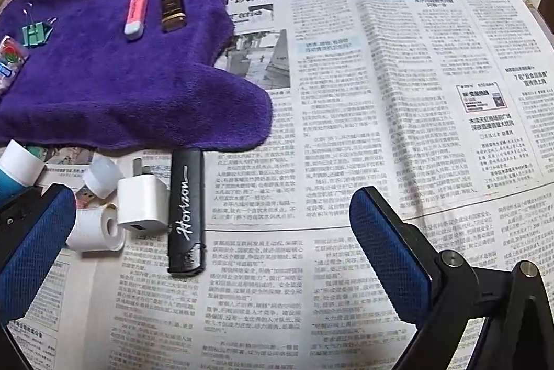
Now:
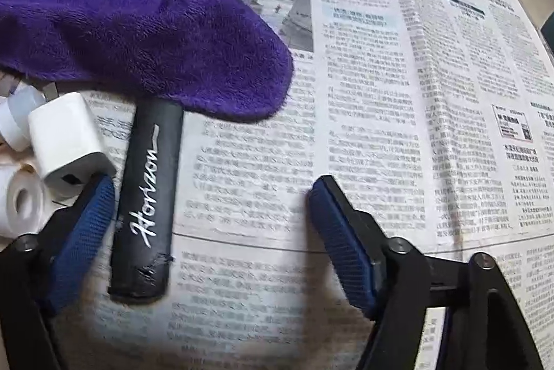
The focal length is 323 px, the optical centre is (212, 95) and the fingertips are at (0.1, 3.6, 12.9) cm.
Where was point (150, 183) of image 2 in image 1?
[185, 202]
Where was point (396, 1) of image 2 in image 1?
[359, 20]
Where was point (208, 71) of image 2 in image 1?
[214, 122]
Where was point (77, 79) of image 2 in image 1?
[132, 145]
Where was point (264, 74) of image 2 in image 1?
[252, 115]
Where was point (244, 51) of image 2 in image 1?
[234, 104]
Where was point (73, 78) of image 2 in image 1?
[129, 145]
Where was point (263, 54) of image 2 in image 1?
[248, 103]
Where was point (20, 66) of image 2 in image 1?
[91, 143]
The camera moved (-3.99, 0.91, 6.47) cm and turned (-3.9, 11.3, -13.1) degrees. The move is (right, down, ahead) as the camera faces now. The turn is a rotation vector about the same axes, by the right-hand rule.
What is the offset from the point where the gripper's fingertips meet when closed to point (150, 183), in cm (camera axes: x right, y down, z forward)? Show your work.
Match in image 1: (185, 202)
Lens distortion: small
Corrected for the turn = (185, 202) rotated by (3.9, -11.3, 13.1) degrees = (99, 166)
Parallax in x = 99 - 150 = -51 px
Pixels from centre = 99 - 212 = -113 px
Depth = (focal length * move right - pixels from centre * move ahead) / parallax = (323 * (-3.99) - (-113) * 6.47) / (-51) = (-1288.77 - (-731.11)) / (-51) = -557.66 / (-51) = 10.9 cm
Right of the camera = (x - centre x) * depth / focal length = (150 - 212) * 10.9 / 323 = -2.1 cm
Down from the camera = (y - centre y) * depth / focal length = (183 - 95) * 10.9 / 323 = 3.0 cm
Offset = (right, down, depth) - fingertips = (-2.1, 3.0, 10.9) - (0.1, 3.6, 12.9) = (-2.2, -0.6, -2.0) cm
Between the fingers? maybe
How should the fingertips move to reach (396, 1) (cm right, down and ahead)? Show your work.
Match in image 1: (359, 20)
Lens distortion: too large to triangulate
Depth by eye: about 18.0 cm
Right of the camera: about 12.0 cm
Down from the camera: about -6.1 cm
Offset = (right, down, depth) - fingertips = (12.0, -6.1, 18.0) - (0.1, 3.6, 12.9) = (11.9, -9.7, 5.1) cm
Between the fingers? no
